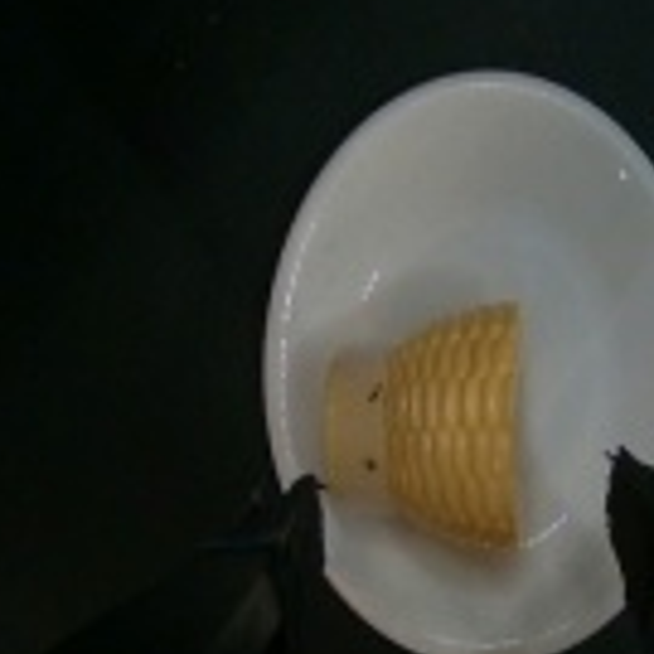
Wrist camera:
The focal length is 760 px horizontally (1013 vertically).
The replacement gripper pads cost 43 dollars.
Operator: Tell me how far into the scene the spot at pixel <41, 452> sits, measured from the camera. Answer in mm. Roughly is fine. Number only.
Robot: 203
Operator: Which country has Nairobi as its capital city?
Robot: Kenya
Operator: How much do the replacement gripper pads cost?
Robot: The replacement gripper pads cost 43 dollars.
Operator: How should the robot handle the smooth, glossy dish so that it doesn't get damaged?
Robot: Grip it gently and keep it level, since it may be breakable and could drop what it holds.
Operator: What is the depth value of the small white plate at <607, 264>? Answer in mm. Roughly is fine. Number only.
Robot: 172
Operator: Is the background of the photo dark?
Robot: Yes, it is.
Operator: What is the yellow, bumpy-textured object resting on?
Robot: It is resting on a white, oval-looking dish.
